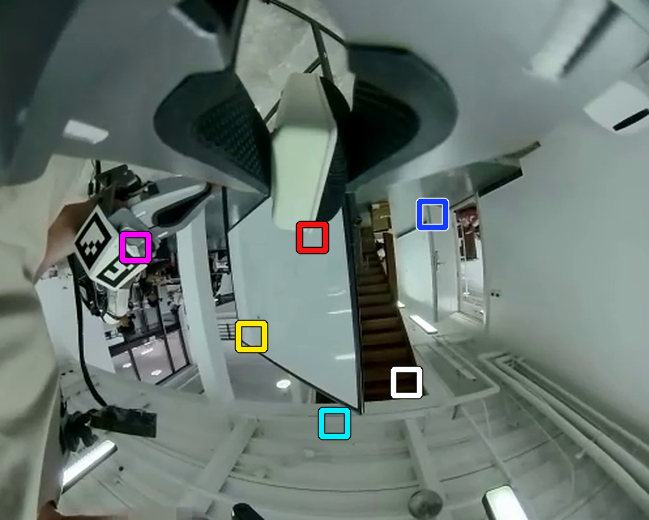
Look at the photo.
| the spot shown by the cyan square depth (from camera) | 1.60 metres |
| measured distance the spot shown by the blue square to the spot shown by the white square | 2.67 metres |
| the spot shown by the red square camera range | 0.71 metres |
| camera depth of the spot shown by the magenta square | 0.20 metres |
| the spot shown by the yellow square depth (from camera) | 1.24 metres |
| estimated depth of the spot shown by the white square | 2.09 metres |
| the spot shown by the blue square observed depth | 3.19 metres |
